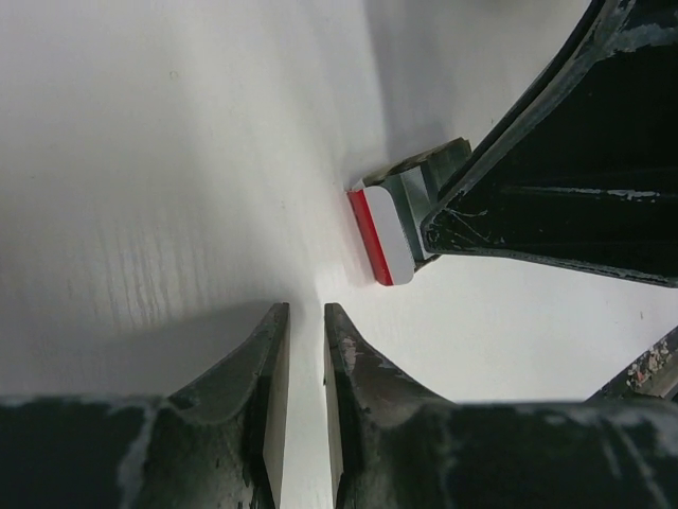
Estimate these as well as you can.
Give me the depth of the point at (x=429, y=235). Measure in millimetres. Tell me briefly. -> Roughly 164 mm from the viewpoint.
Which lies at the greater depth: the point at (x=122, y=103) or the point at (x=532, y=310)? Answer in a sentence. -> The farther one is the point at (x=532, y=310).
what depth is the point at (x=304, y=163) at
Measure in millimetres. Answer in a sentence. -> The camera is 161 mm from the point at (x=304, y=163).
